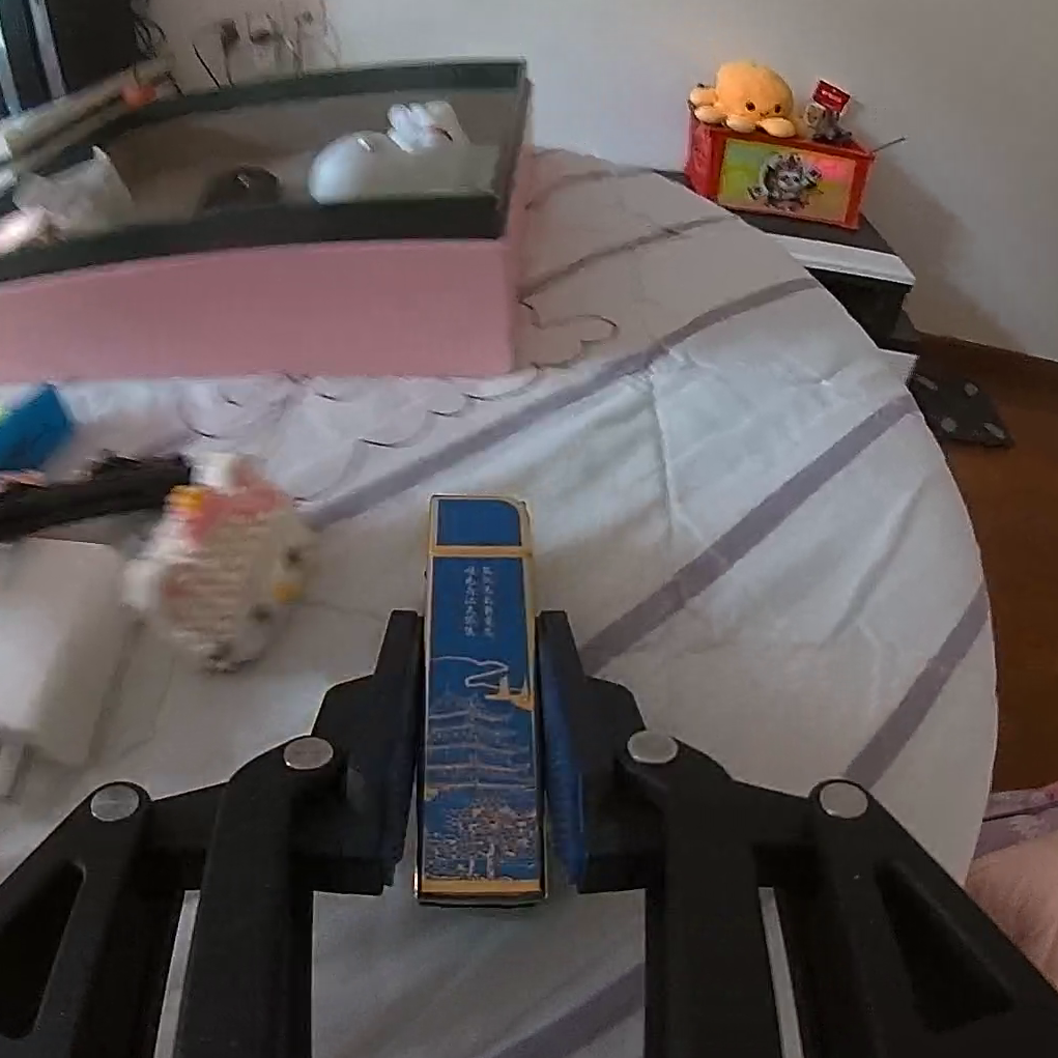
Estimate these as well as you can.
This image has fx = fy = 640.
Before I do anything, I need to know how wide the blue box at pixel (x=479, y=696) is. (in millimetres) Answer in JSON. -> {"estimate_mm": 17}
From this vantage point, how far off is the blue box at pixel (x=479, y=696), in millimetres? Answer in JSON. -> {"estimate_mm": 94}
